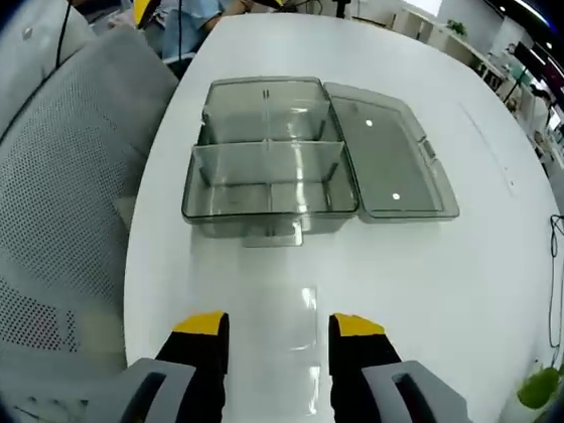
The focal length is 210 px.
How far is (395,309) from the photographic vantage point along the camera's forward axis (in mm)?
144

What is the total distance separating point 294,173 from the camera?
181 mm

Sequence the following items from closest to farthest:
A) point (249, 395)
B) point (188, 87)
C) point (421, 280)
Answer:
point (249, 395) → point (421, 280) → point (188, 87)

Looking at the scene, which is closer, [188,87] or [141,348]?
[141,348]

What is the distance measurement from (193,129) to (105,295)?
0.659 ft

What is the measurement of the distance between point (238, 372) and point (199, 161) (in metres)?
0.16

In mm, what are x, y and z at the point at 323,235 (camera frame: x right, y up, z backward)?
(34, -19, -170)

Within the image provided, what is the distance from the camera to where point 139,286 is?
14.4 centimetres

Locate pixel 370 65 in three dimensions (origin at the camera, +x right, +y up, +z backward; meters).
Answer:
(0.169, 0.282, -0.315)

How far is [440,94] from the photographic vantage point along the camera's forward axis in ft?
1.01

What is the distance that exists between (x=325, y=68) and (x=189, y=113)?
226 millimetres

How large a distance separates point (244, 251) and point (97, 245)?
14.9 cm

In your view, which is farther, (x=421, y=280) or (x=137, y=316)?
(x=421, y=280)

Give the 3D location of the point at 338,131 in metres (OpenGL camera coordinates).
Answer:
(0.048, 0.068, -0.167)

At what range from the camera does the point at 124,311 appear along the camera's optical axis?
0.13 meters

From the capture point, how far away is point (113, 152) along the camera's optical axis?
0.19 metres

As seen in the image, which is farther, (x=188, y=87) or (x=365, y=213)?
(x=188, y=87)

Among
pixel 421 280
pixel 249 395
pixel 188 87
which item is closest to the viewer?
pixel 249 395

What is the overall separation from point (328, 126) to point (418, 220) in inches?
4.49

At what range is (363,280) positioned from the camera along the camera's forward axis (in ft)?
0.51

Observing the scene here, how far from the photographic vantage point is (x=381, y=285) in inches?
6.03

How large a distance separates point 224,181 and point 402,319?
19.7cm

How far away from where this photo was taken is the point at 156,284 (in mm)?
147
